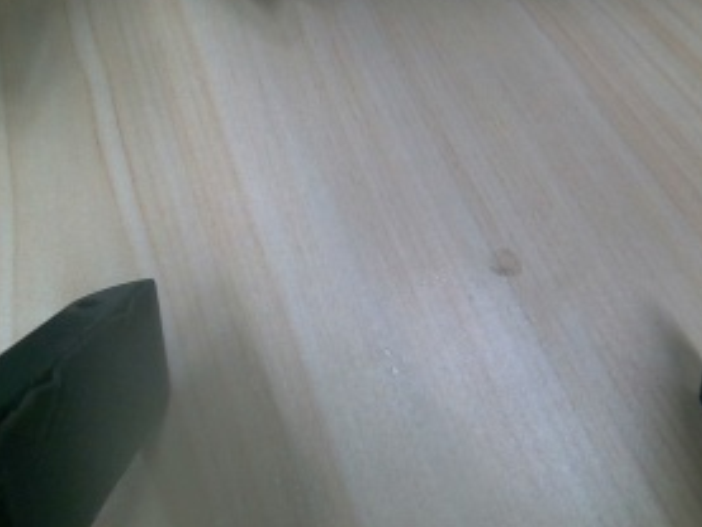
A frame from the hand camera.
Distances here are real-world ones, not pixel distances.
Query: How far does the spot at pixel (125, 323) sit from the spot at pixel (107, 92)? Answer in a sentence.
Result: The segment joining the spot at pixel (107, 92) and the spot at pixel (125, 323) has a length of 7.8cm.
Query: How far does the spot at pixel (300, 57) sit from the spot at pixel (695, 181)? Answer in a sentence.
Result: The segment joining the spot at pixel (695, 181) and the spot at pixel (300, 57) has a length of 9.3cm.
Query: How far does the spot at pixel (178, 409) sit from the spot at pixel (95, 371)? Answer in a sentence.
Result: The segment joining the spot at pixel (95, 371) and the spot at pixel (178, 409) has a length of 3.2cm.
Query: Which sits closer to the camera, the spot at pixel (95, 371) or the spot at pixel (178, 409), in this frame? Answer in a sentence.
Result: Weighing the spot at pixel (95, 371) against the spot at pixel (178, 409) for camera distance, the nearer is the spot at pixel (95, 371).
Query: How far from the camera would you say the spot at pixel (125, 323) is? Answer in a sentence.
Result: The spot at pixel (125, 323) has a depth from the camera of 7.5cm.
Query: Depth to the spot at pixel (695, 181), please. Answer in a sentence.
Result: The spot at pixel (695, 181) appears at a camera distance of 11.2cm.
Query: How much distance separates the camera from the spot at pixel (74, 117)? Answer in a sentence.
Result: Measured from the camera, the spot at pixel (74, 117) is 12.8cm away.
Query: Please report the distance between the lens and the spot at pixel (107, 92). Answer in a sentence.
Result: The distance between the lens and the spot at pixel (107, 92) is 13.1cm.
